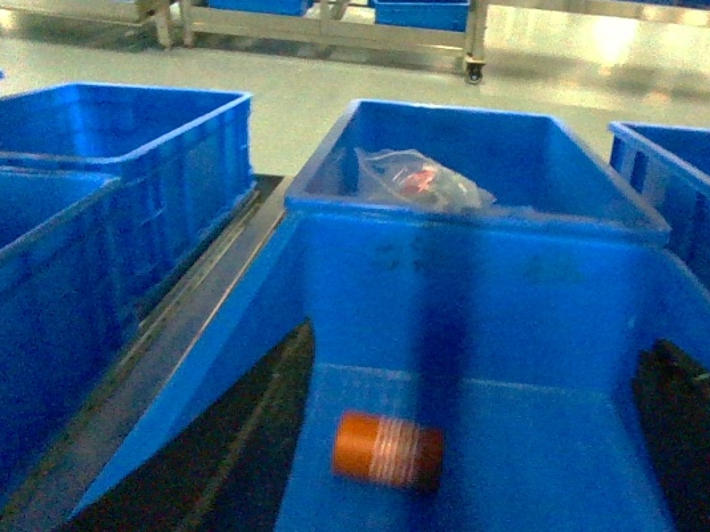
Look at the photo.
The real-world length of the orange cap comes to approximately 8.1 cm.
